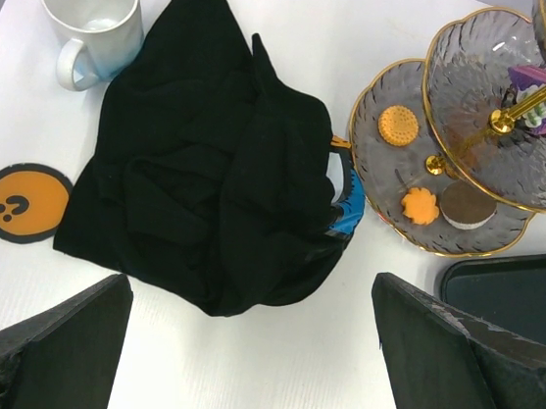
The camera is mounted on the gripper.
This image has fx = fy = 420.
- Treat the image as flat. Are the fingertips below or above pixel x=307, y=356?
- In the image, the fingertips are above pixel x=307, y=356.
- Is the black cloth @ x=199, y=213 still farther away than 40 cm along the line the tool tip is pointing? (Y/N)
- N
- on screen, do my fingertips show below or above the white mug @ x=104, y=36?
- In the image, the fingertips are below the white mug @ x=104, y=36.
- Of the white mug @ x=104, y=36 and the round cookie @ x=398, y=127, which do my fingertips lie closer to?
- The white mug sits closer.
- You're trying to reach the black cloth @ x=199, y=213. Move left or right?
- Left, as far as I can tell.
